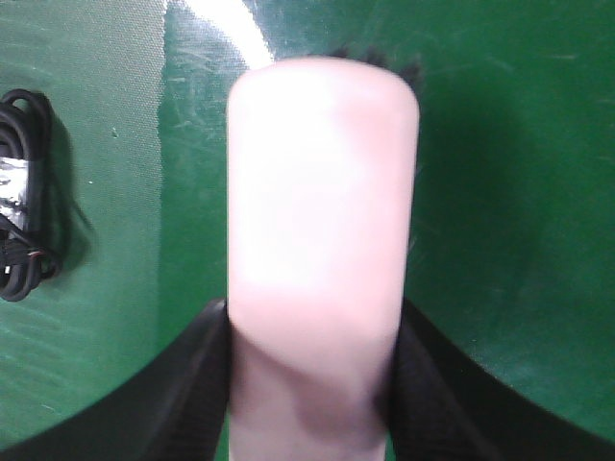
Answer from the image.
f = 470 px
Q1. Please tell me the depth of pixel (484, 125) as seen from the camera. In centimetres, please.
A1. 19.8 cm

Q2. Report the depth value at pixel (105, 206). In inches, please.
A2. 9.7 in

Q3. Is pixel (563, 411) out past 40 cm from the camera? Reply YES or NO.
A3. NO

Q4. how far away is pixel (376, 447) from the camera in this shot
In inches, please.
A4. 4.1 in

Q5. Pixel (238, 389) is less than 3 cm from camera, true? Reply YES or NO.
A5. NO

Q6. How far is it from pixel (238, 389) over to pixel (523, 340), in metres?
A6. 0.183 m

